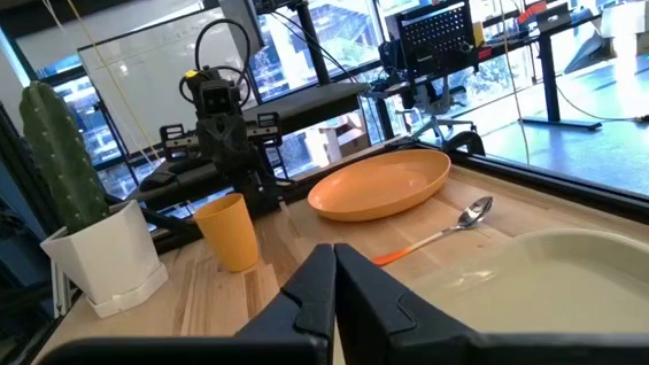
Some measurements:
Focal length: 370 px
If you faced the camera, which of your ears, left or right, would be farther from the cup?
left
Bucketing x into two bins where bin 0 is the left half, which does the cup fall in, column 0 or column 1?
column 0
